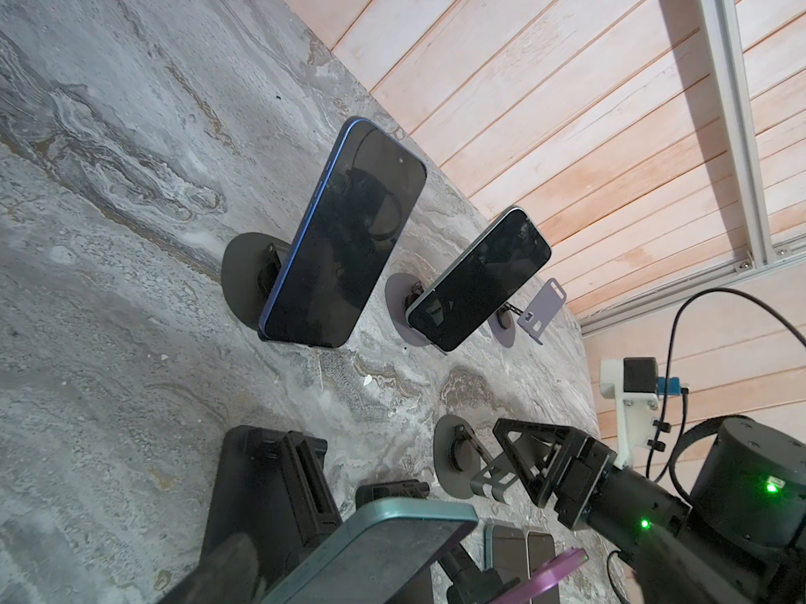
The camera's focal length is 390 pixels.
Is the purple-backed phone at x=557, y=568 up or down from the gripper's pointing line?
down
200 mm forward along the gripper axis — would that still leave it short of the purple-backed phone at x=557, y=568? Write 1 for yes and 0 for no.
0
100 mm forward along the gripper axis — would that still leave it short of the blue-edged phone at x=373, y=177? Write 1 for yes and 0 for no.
1
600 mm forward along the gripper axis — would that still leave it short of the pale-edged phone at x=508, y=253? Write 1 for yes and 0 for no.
0
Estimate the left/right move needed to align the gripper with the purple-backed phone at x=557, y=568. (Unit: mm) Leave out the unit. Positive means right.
+62
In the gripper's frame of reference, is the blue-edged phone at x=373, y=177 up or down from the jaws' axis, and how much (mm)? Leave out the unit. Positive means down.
-57
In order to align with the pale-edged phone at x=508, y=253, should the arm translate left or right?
right
